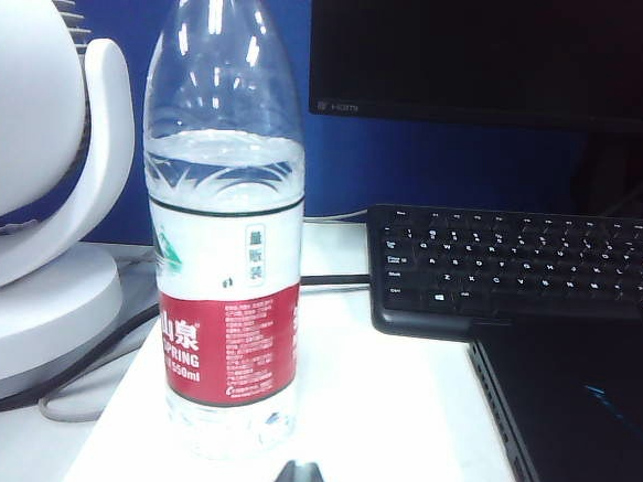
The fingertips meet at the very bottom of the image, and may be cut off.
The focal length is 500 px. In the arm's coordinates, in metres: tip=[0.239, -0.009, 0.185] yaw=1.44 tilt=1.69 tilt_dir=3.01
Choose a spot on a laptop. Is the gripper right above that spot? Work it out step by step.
Laptop: pixel (591, 403)
Going straight down, the gripper lands: below the image
Error right in the image ≈ 0.142 m
Error up in the image ≈ 0.152 m
Image right, in the arm's axes = (cos(yaw), sin(yaw)) = (cos(1.44), sin(1.44)) = (0.130, 0.991)
Image up, in the arm's axes = (-sin(yaw), cos(yaw)) = (-0.991, 0.130)
Move = error right · image right + error up · image up = 0.142 · (0.130, 0.991) + 0.152 · (-0.991, 0.130) = (-0.132, 0.160) m
New position = tip + move = (0.239, -0.009) + (-0.132, 0.160) = (0.107, 0.151) m
Distance to move = √((-0.132)² + 0.160²) = 0.207 m
Lined up (within 0.02 m)? 0.207 ≥ 0.02, so no
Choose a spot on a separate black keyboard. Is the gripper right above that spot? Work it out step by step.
Separate black keyboard: pixel (452, 270)
Going straight down, the gripper lands: below the image
Error right in the image ≈ 0.089 m
Error up in the image ≈ 0.281 m
Image right, in the arm's axes = (cos(yaw), sin(yaw)) = (cos(1.44), sin(1.44)) = (0.130, 0.991)
Image up, in the arm's axes = (-sin(yaw), cos(yaw)) = (-0.991, 0.130)
Move = error right · image right + error up · image up = 0.089 · (0.130, 0.991) + 0.281 · (-0.991, 0.130) = (-0.267, 0.125) m
New position = tip + move = (0.239, -0.009) + (-0.267, 0.125) = (-0.028, 0.116) m
Distance to move = √((-0.267)² + 0.125²) = 0.295 m
Lined up (within 0.02 m)? 0.295 ≥ 0.02, so no
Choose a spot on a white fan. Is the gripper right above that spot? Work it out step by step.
White fan: pixel (55, 297)
Going straight down, the gripper lands: below the image
Error right in the image ≈ -0.203 m
Error up in the image ≈ 0.256 m
Image right, in the arm's axes = (cos(yaw), sin(yaw)) = (cos(1.44), sin(1.44)) = (0.130, 0.991)
Image up, in the arm's axes = (-sin(yaw), cos(yaw)) = (-0.991, 0.130)
Move = error right · image right + error up · image up = -0.203 · (0.130, 0.991) + 0.256 · (-0.991, 0.130) = (-0.280, -0.168) m
New position = tip + move = (0.239, -0.009) + (-0.280, -0.168) = (-0.041, -0.177) m
Distance to move = √((-0.280)² + (-0.168)²) = 0.327 m
Lined up (within 0.02 m)? 0.327 ≥ 0.02, so no
